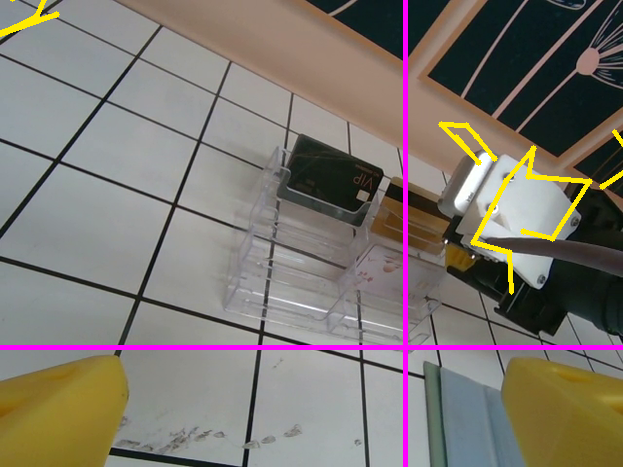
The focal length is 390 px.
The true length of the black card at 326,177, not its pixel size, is 3.3 inches.
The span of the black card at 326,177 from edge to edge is 2.1 inches.
